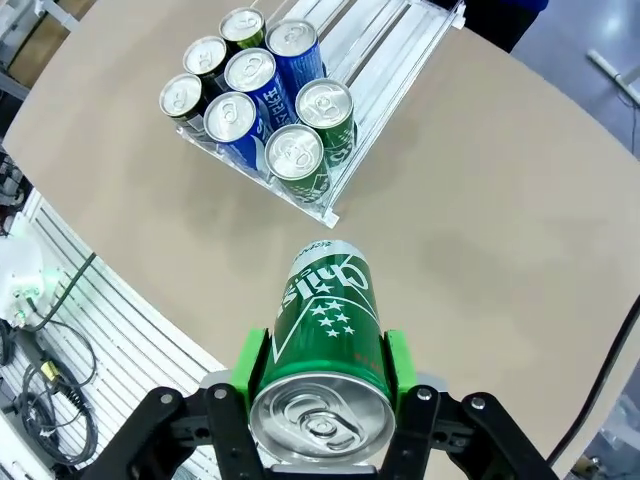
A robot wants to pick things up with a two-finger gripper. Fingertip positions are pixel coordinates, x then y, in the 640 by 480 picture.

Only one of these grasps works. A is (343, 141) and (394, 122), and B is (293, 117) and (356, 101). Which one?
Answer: B

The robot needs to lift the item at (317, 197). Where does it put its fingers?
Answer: [[283, 121], [371, 115]]

